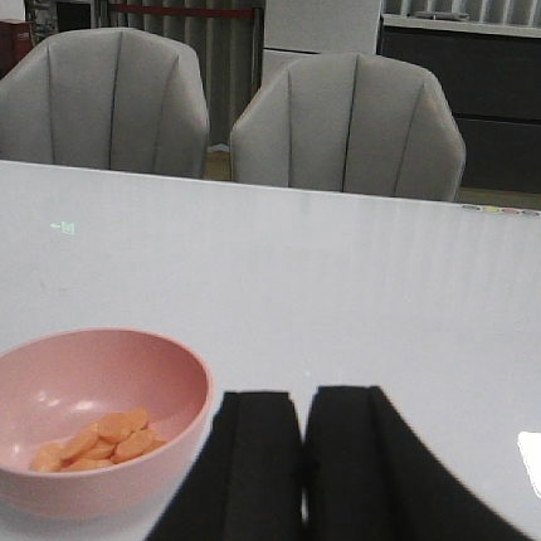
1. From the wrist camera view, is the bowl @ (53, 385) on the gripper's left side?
yes
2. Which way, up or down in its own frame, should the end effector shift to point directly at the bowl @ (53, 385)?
down
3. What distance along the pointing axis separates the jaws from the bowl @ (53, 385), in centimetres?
21.9cm
